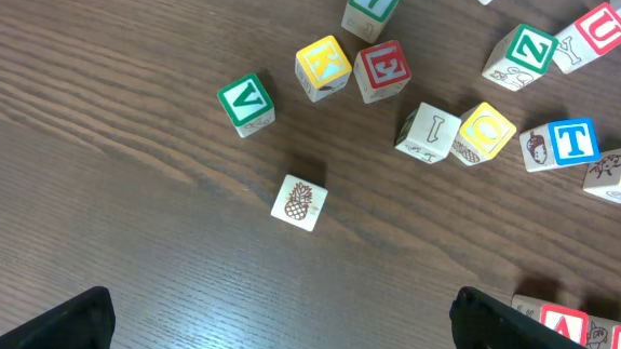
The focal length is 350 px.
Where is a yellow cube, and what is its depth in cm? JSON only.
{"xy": [486, 133], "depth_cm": 23.5}
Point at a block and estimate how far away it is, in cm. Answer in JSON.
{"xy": [323, 65], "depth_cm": 24.2}
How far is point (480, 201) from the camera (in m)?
0.260
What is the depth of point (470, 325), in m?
0.084
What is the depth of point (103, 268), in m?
0.260
